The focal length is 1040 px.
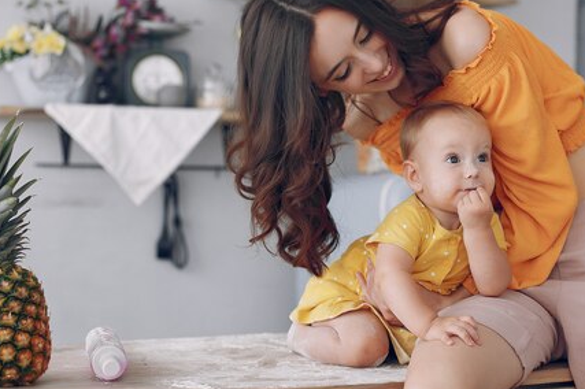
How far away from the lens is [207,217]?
372 cm

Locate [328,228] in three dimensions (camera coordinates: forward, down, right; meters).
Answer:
(1.96, 0.06, 0.07)

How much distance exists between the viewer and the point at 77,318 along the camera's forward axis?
356cm

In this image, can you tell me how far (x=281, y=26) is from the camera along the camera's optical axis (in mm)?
1777

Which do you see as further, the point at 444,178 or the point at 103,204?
the point at 103,204

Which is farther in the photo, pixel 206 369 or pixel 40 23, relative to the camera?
pixel 40 23

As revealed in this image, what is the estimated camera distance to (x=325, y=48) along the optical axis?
69.0 inches

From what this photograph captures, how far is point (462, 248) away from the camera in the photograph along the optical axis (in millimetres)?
1872

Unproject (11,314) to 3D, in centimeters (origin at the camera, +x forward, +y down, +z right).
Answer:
(158, 18, -42)

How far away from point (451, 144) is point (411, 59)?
17 cm

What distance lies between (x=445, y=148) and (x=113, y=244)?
2.04 metres

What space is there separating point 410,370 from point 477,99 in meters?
0.49

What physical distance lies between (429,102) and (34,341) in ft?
2.64

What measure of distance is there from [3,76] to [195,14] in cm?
70

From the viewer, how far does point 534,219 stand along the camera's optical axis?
1.88m

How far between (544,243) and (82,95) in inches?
77.4

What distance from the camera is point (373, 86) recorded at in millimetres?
1798

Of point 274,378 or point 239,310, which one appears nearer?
point 274,378

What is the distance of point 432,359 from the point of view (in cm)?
164

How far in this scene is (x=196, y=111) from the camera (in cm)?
345

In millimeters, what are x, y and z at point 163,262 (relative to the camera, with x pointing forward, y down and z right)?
(3673, 238, -453)
